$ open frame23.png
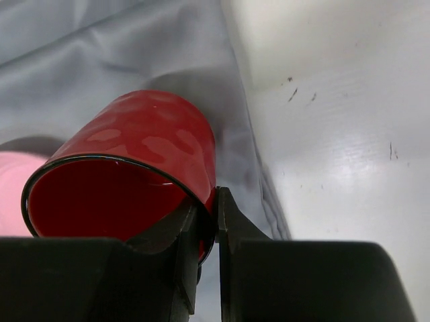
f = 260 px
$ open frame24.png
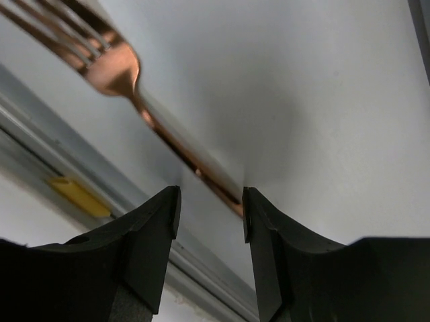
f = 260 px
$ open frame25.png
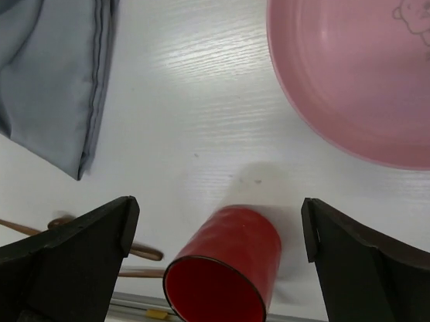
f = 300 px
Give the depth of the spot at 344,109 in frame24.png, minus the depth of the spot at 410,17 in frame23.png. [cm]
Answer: -3 centimeters.
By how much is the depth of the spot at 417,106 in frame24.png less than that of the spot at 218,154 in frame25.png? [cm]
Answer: 16 centimeters.
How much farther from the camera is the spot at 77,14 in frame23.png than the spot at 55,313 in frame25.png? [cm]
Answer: 9 centimeters.
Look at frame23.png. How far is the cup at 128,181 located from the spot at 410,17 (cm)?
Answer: About 21 centimeters.
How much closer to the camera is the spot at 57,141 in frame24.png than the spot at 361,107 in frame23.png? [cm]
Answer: 5 centimeters.
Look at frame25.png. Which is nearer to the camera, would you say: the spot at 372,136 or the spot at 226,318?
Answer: The spot at 372,136.
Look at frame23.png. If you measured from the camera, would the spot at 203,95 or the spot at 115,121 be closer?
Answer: The spot at 115,121.
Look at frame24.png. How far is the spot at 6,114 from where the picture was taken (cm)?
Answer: About 13 centimeters.
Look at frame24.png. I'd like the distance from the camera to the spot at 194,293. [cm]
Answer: About 21 centimeters.
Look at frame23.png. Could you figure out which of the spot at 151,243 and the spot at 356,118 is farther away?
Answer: The spot at 356,118.
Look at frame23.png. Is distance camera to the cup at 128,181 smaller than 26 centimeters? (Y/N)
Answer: Y.
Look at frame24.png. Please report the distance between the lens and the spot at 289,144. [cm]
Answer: About 14 centimeters.
